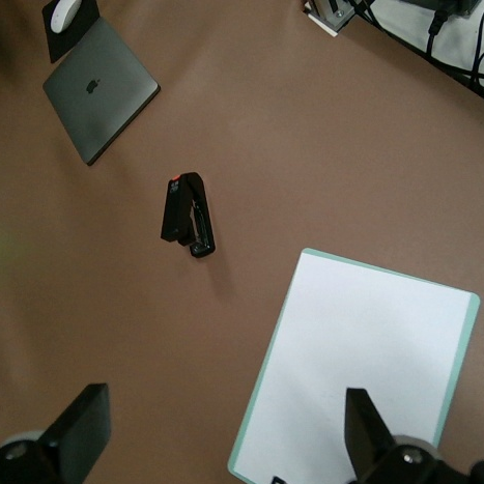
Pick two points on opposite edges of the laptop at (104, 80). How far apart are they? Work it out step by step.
True size: about 20.9 cm
Endpoints: (63, 125), (131, 52)
Size in pixels = sqrt((131 - 63)^2 + (125 - 52)^2) = 100 px
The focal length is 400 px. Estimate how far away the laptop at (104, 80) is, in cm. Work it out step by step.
Distance = focal length * true size / size in pixels = 400 * 20.9 / 100 = 83.6 cm
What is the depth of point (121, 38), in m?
0.849
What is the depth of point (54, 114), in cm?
89.2
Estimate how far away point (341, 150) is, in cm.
56.3
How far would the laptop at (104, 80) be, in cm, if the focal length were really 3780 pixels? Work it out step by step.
Distance = focal length * true size / size in pixels = 3780 * 20.9 / 100 = 790.0 cm
